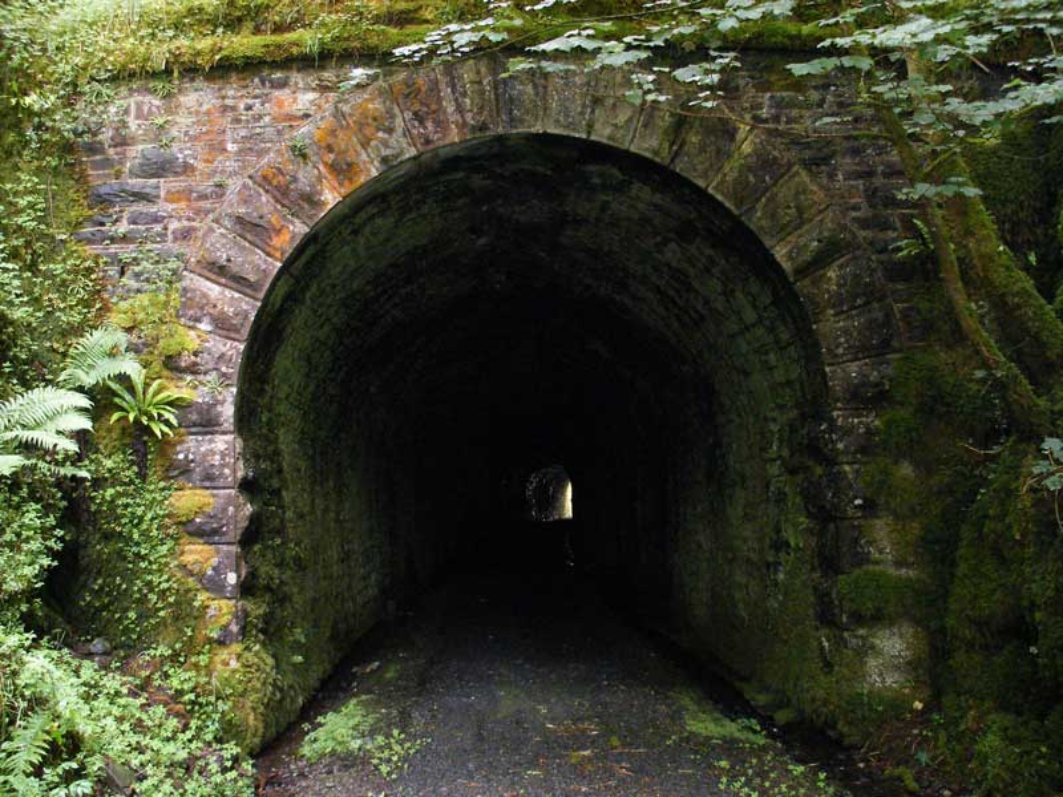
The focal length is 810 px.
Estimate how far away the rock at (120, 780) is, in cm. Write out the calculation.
Edge pixels: (107, 760), (133, 796)
True size ≈ 21.2 cm
Size in pixels = √((133 − 107)² + (796 − 760)²) = 44 px
Depth = focal length × true size ÷ size in pixels = 810 × 21.2 ÷ 44 = 390.3 cm
